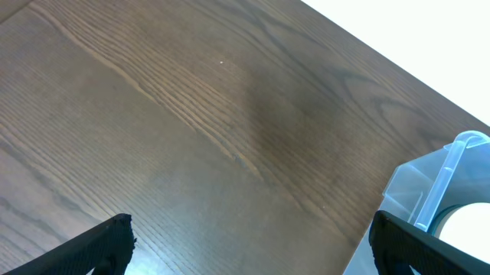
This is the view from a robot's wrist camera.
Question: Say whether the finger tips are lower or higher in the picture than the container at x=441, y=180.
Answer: lower

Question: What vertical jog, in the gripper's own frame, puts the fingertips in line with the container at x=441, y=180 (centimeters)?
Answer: 10.0 down

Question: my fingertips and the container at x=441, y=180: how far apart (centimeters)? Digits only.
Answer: 30.1

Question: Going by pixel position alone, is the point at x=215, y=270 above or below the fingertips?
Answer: below

